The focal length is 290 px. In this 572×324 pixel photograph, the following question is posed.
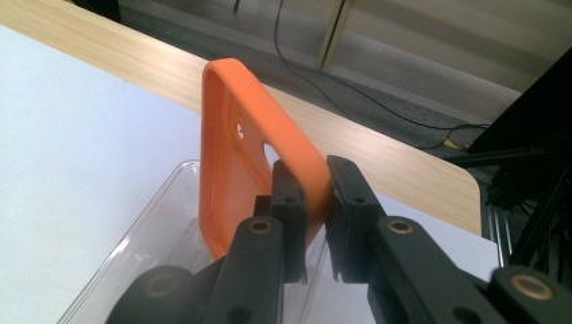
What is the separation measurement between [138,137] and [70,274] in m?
0.122

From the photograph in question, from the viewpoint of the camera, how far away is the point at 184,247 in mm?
190

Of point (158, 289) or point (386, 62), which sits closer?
point (158, 289)

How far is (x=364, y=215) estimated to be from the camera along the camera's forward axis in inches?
2.86

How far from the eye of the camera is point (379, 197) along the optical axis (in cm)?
27.7

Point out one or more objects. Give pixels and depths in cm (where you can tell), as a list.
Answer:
- orange phone case [250,169]: 12.4 cm
- clear tray [135,249]

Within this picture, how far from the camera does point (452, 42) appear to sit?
1.183 m

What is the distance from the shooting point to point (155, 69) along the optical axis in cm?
35.7

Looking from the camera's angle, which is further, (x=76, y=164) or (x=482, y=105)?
(x=482, y=105)

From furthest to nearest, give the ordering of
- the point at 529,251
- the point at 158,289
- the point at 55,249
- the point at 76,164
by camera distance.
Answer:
the point at 529,251 > the point at 76,164 > the point at 55,249 > the point at 158,289

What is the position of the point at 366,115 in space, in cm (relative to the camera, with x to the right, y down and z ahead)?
(39.1, -22.2, 141.9)

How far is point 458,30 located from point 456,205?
1.114 metres

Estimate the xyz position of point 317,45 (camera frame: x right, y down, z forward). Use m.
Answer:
(0.178, -0.641, 1.616)

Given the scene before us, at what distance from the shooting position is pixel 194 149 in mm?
270

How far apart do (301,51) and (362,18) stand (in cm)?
41.5

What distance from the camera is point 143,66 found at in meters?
0.356

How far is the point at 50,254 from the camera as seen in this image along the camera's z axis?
201mm

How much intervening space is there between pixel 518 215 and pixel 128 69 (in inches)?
57.72
